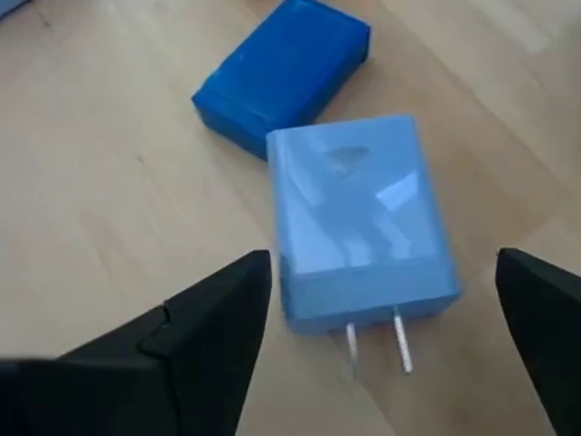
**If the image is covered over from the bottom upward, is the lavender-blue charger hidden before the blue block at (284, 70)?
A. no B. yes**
B

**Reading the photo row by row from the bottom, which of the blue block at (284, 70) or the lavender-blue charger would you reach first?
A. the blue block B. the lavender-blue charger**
B

